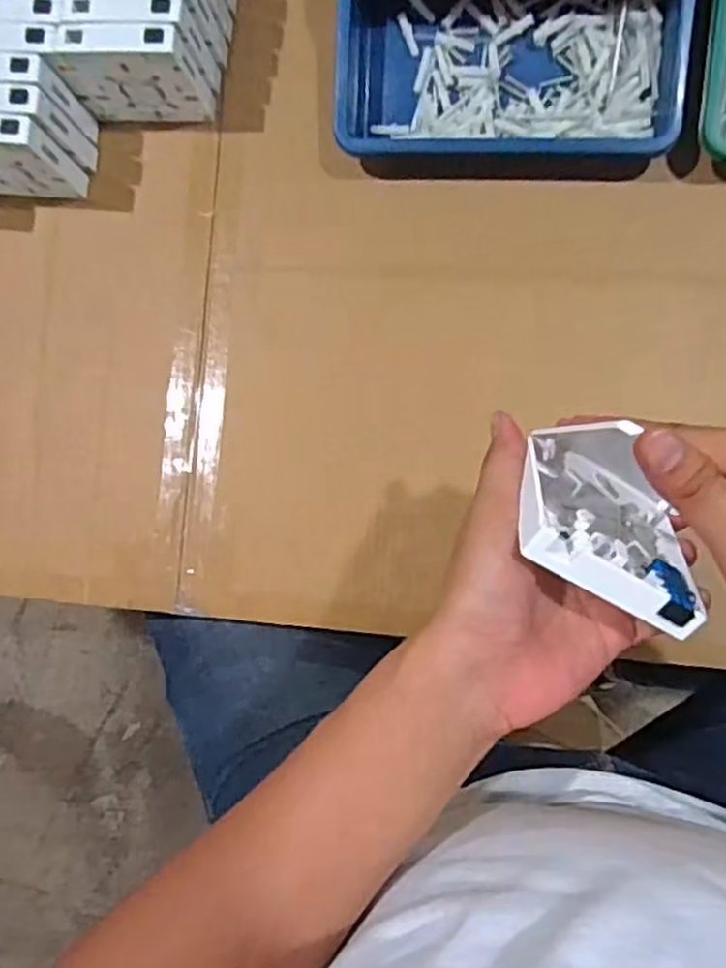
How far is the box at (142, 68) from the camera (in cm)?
53.3
